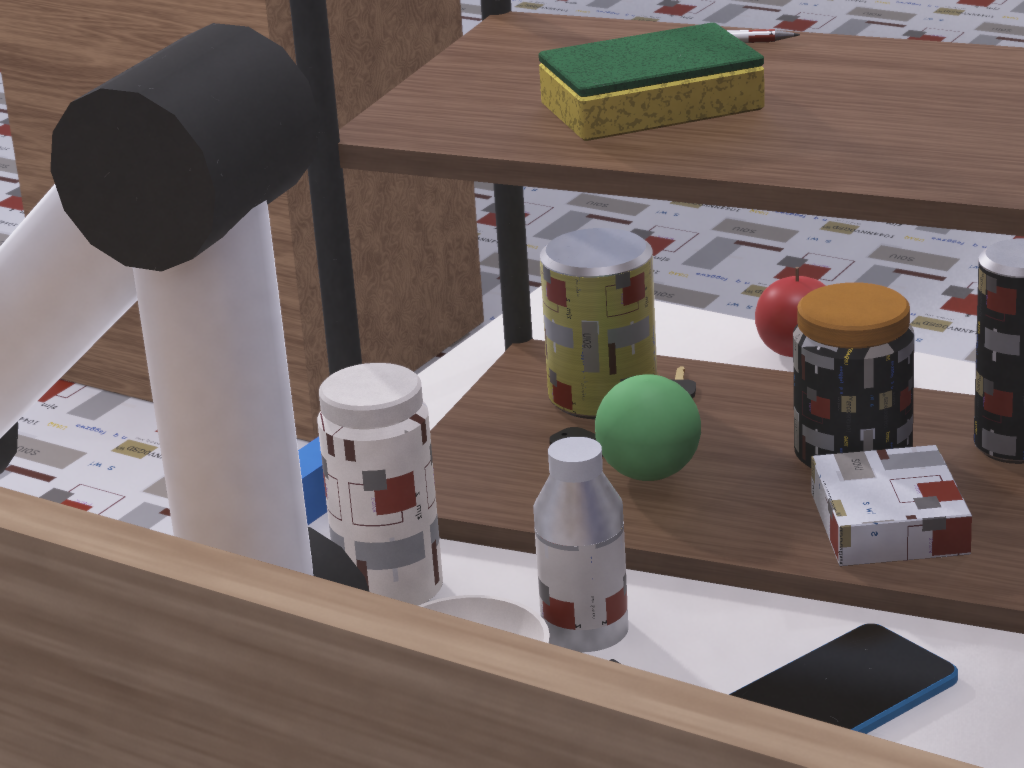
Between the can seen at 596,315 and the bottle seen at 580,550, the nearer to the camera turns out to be the bottle.
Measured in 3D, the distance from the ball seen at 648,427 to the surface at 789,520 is 0.1m.
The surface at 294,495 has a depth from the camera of 1.0m.
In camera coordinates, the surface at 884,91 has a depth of 1.4m.
